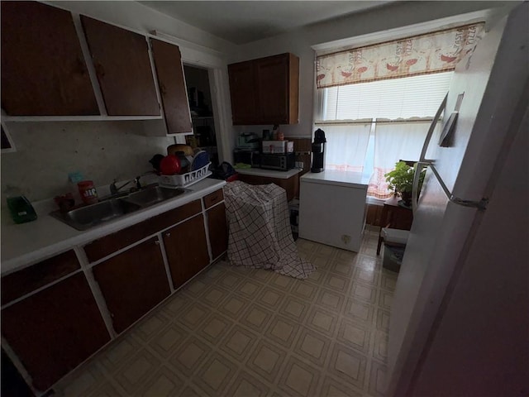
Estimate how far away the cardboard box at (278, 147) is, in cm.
252.1
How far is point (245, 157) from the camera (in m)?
2.778
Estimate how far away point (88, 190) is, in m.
1.476
